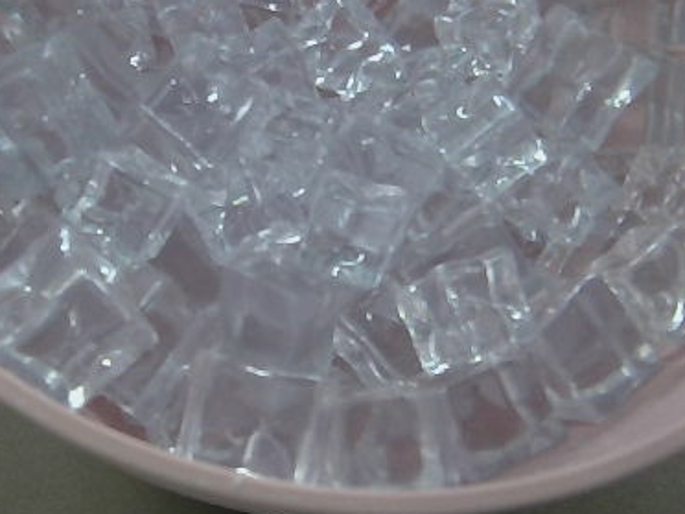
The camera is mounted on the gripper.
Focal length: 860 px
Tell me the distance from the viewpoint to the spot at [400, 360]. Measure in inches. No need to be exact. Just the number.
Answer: 7
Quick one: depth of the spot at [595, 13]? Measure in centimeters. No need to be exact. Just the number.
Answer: 22
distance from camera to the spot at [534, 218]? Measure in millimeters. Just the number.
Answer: 194
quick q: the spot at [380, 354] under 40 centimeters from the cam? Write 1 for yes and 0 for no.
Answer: 1
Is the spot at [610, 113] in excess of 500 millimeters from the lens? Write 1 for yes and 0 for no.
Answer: 0
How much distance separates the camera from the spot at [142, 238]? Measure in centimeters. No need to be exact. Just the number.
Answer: 17
